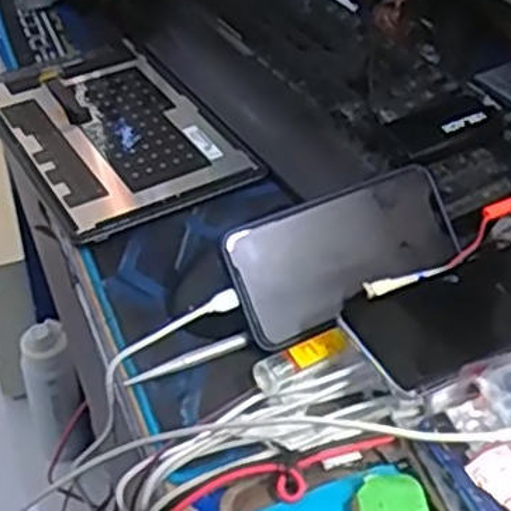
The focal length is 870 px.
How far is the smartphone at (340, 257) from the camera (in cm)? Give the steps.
Opposite edges: (237, 297), (446, 214)
Real size across the line of sight ≈ 14.6 cm
Apparent size = √((446 - 237)² + (297 - 214)²) = 225 px
Distance = focal length · real size / apparent size = 870 · 14.6 / 225 = 56.5 cm
